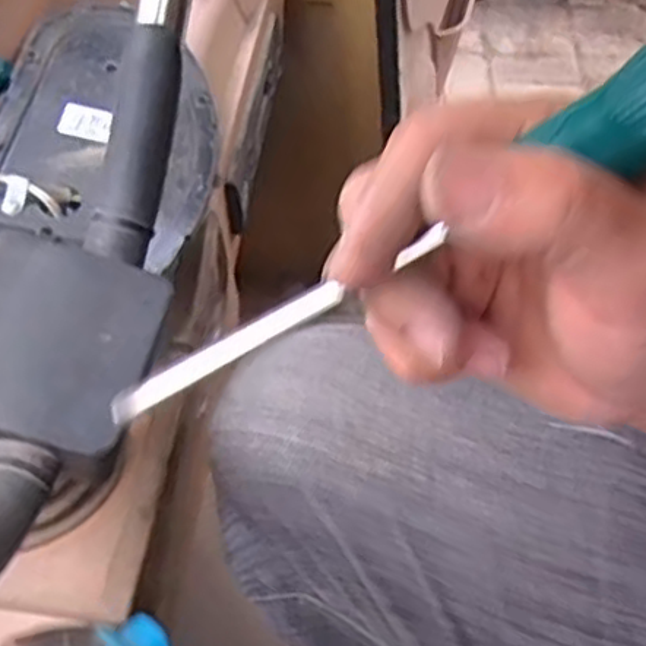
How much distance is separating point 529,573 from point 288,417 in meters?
0.124

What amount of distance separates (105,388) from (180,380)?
152 mm

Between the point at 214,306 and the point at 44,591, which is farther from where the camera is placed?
the point at 214,306

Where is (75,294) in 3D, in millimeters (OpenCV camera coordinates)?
(-103, -11, 382)

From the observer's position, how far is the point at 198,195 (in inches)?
19.61

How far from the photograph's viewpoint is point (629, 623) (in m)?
0.346

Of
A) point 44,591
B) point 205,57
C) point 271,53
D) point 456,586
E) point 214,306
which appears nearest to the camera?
point 456,586

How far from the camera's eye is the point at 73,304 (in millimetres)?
378

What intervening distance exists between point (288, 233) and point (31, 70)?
457mm

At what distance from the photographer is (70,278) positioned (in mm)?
385

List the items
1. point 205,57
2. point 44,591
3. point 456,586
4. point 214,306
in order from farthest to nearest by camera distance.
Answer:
point 205,57, point 214,306, point 44,591, point 456,586

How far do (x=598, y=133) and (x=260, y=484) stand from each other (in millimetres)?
244

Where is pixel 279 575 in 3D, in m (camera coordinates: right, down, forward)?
(-0.020, 0.120, 0.413)

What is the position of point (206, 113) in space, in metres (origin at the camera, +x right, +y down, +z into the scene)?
(-0.066, -0.122, 0.529)

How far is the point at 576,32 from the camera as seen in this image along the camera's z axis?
176.6cm

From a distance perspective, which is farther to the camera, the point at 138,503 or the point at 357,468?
the point at 138,503

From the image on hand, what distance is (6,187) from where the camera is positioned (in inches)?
18.33

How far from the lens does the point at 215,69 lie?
605 millimetres

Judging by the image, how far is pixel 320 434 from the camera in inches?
14.99

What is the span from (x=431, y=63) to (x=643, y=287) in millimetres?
868

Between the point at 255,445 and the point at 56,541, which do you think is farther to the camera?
the point at 56,541

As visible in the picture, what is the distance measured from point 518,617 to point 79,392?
0.202m

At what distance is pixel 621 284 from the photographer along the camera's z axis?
0.186 metres
